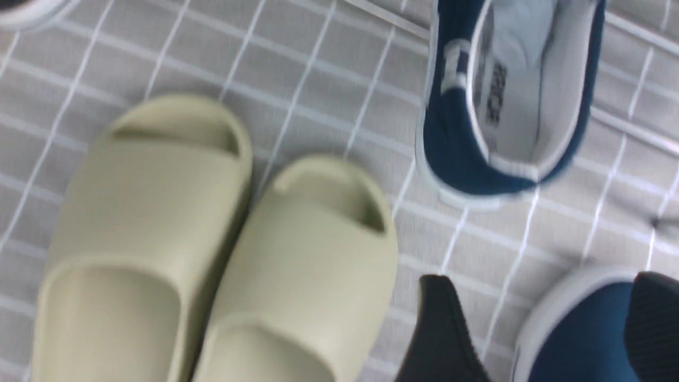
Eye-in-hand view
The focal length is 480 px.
Seen from the camera, the racked shoe @ (508, 101) lies at a depth of 0.240 meters.
Measured in 3D, the distance from the surface at (677, 48) to the racked shoe @ (508, 101) is 0.224 meters.
The camera sees the surface at (557, 290) at a depth of 0.349 meters.
